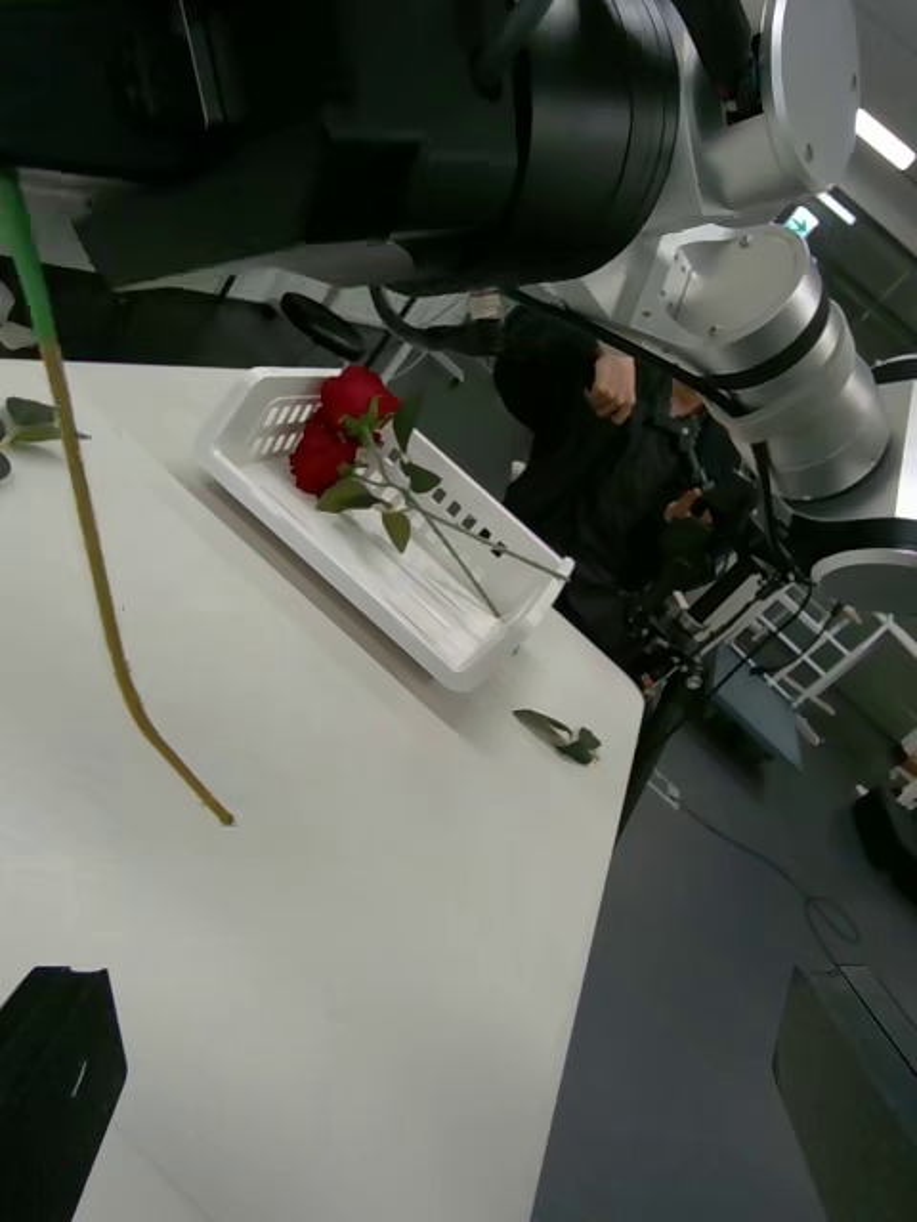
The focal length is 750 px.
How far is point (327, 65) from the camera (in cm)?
12.8
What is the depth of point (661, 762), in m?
2.936
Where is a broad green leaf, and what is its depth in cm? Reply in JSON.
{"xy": [400, 527], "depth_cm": 87.8}
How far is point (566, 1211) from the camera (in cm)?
131.0
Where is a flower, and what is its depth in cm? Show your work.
Location: (316, 461)
Edge pixels: (298, 488), (336, 433)
Span in the image = √((336 − 298)² + (488 − 433)²) = 67 px
Actual span ≈ 7.5 cm
Distance from the camera = focal length × actual span / span in the image = 750 × 7.5 / 67 = 84.0 cm
